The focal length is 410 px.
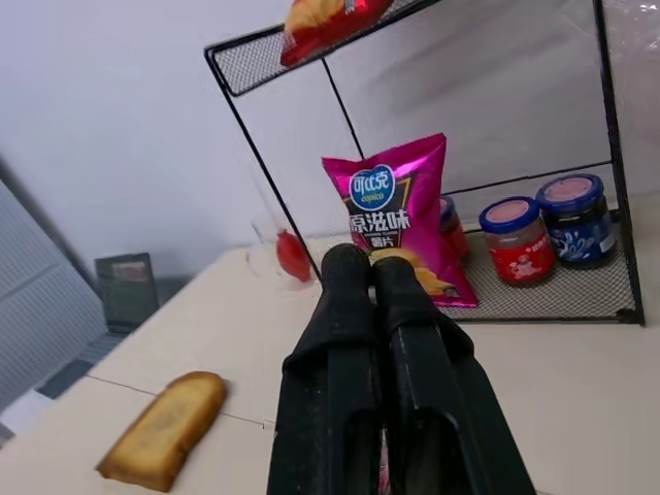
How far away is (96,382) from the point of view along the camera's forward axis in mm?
671

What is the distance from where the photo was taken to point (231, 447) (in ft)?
1.361

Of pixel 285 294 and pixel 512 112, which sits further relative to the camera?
pixel 285 294

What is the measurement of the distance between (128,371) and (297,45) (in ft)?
1.879

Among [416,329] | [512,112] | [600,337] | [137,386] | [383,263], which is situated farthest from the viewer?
[137,386]

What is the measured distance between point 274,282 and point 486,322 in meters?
0.384

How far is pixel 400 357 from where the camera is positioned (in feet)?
0.211

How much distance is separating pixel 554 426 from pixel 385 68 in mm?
463

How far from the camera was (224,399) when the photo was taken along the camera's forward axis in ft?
1.572

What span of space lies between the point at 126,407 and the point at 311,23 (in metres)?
0.542

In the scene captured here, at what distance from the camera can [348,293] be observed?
0.083 m

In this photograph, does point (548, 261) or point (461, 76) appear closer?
point (548, 261)

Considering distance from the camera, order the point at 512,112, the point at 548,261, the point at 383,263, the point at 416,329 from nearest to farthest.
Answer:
the point at 416,329 → the point at 383,263 → the point at 548,261 → the point at 512,112

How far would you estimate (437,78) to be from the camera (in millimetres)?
527

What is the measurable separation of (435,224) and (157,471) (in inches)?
14.86

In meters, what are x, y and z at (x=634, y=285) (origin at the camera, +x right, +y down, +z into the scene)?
(0.265, 0.031, 0.347)

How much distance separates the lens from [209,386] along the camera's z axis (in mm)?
489

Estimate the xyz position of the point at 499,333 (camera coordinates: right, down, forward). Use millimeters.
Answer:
(168, 82, 394)

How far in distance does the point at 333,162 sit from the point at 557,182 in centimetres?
24.0

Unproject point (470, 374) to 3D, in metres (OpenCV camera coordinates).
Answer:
(0.024, 0.021, 0.067)

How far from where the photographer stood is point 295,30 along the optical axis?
0.329 m

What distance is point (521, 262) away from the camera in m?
0.414

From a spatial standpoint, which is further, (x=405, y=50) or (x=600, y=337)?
(x=405, y=50)
